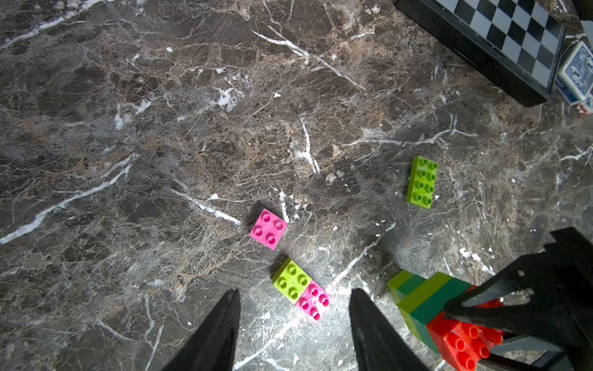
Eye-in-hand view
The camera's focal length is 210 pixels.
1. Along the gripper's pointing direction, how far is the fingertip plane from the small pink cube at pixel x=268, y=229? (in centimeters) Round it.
roughly 12 cm
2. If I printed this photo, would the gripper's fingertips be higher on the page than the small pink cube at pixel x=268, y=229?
no
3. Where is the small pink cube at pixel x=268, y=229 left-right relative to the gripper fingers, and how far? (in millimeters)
left 25 mm
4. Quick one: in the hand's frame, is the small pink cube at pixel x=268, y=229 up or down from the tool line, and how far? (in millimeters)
down 59 mm
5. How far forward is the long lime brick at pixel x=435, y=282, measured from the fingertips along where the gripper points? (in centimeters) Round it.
roughly 9 cm
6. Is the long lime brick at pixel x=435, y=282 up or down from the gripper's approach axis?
down
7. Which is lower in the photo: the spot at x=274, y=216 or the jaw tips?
the jaw tips
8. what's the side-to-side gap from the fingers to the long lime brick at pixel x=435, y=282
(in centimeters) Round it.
right 16 cm
